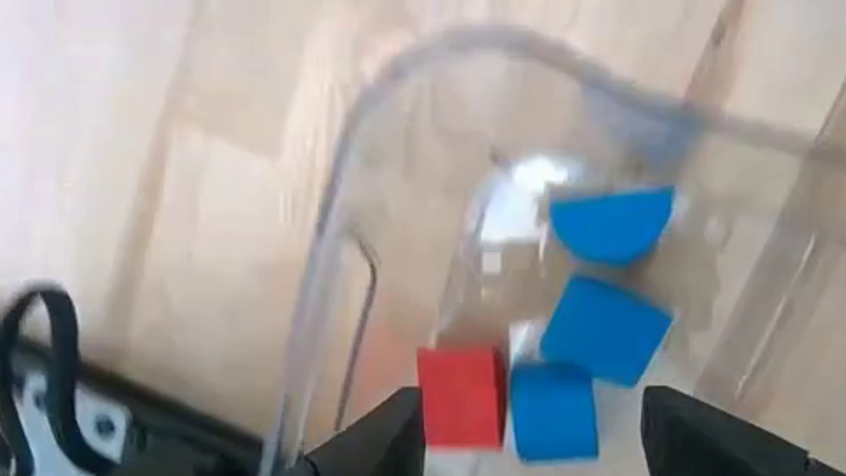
**Put a dot at the midpoint of the red block at column 461, row 374 and the blue half-round block at column 607, row 226: is the red block at column 461, row 374 to the dot's left or right? Format: JSON**
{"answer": "left"}

**Reading across the image the way English is read, which one comes earlier, the blue half-round block at column 607, row 226 or the red block at column 461, row 374? Format: JSON**
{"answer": "the red block"}

